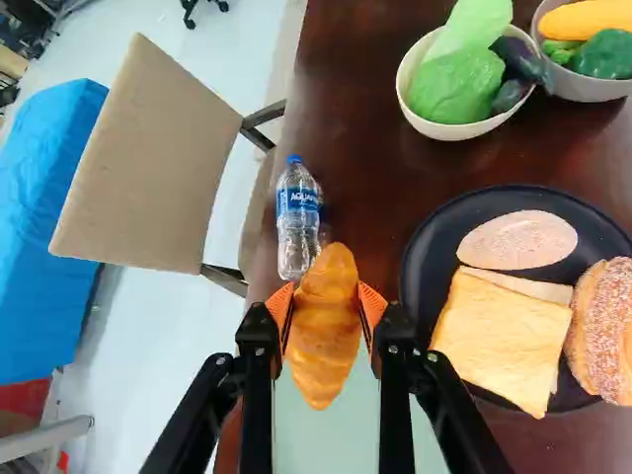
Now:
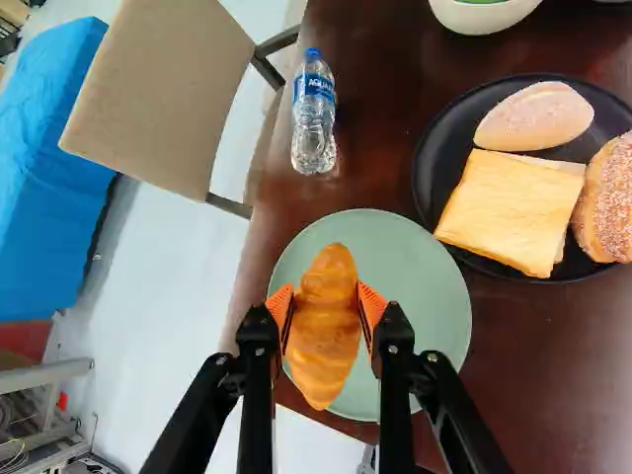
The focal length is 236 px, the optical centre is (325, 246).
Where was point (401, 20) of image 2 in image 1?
[378, 120]
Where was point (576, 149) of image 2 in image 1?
[561, 268]
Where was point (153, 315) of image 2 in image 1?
[152, 369]
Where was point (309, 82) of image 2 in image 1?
[291, 197]
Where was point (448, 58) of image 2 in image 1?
[426, 161]
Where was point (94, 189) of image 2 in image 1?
hidden
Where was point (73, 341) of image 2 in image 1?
[72, 397]
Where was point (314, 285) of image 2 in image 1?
moved
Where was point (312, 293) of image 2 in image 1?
moved
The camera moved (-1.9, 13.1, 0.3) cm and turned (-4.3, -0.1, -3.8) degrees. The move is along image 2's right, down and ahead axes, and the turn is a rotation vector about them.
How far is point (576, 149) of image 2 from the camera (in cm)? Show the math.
Same point in image 1: (561, 268)
Lens distortion: too large to triangulate
Depth ≈ 26.1 cm
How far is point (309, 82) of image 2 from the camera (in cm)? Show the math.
Same point in image 1: (291, 197)
Lens distortion: small
Corrected for the turn = (291, 197) rotated by (4.3, 0.1, 3.8) degrees = (295, 176)
Disparity in y = 176 - 82 = 94 px
Pixels from centre = 176 - 246 = -70 px
Depth = (focal length × move down - pixels from centre × move ahead) / disparity = (236 × 13.1 - (-70) × 0.3) / 94 = (3091.6 - (-21)) / 94 = 3112.6 / 94 = 33.1 cm
